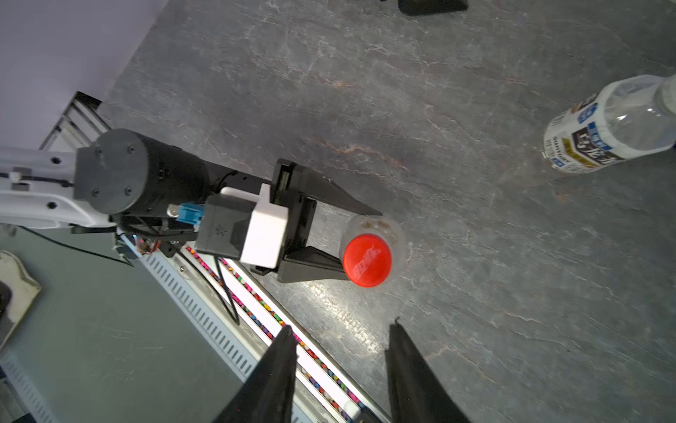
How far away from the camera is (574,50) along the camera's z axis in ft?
1.16

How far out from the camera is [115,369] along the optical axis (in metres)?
0.45

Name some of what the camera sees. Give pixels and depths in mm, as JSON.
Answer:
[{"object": "red cap", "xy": [367, 260], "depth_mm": 139}]

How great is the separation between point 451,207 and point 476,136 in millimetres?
110

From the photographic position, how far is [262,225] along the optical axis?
131mm

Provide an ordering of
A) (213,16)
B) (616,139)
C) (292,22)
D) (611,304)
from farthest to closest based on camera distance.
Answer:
1. (213,16)
2. (292,22)
3. (611,304)
4. (616,139)

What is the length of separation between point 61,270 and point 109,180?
54.8 centimetres

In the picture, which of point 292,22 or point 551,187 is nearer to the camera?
point 551,187

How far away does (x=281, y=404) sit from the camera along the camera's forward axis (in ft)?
0.27

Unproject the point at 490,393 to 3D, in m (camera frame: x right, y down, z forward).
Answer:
(0.217, 0.253, 0.341)

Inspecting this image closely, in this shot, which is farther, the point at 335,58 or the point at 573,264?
the point at 335,58

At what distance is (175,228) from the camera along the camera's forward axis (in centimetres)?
19.4

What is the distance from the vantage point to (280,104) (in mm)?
429

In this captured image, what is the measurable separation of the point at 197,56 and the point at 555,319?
0.74 meters

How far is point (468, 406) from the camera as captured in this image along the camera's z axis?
0.34m

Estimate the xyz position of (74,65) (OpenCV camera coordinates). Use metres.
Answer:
(-0.541, -0.265, 0.480)

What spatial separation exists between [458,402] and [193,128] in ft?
2.04

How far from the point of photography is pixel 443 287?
0.36 m
